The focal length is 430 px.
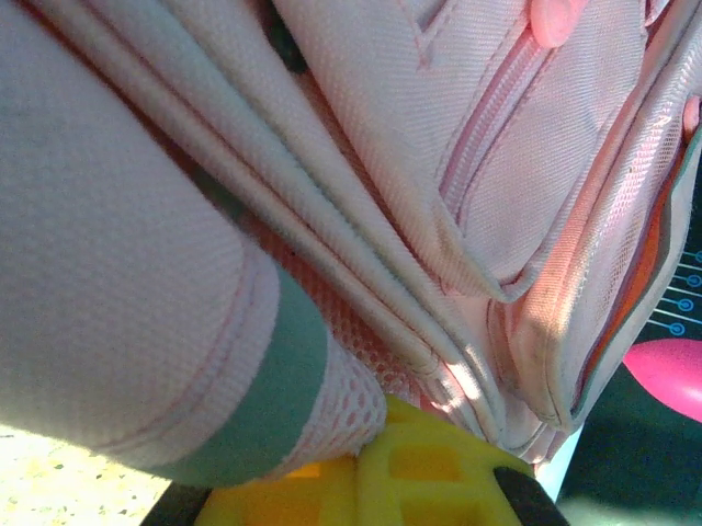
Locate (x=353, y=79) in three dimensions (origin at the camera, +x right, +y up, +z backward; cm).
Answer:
(0.0, 3.3, -7.7)

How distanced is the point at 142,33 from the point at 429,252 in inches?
2.75

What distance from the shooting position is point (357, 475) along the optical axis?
0.202 ft

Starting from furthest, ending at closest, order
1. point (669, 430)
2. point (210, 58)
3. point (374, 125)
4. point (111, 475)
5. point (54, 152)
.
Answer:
1. point (669, 430)
2. point (111, 475)
3. point (374, 125)
4. point (210, 58)
5. point (54, 152)

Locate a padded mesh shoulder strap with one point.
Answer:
(165, 329)

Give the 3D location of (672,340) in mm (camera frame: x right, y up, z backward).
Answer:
(353, -85, -462)

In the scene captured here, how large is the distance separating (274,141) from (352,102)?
1.9 cm

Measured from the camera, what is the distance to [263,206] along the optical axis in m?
0.073

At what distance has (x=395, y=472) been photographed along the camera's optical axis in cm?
6.5

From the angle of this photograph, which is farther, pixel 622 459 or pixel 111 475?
pixel 622 459

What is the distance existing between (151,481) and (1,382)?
122 mm

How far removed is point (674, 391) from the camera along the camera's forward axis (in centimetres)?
43.9

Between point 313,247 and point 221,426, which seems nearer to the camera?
point 221,426

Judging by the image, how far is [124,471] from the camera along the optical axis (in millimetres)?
131

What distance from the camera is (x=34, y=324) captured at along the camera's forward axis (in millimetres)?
39

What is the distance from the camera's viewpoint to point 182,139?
0.204 feet

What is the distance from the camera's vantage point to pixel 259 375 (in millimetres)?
51

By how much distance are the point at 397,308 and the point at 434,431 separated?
28 mm
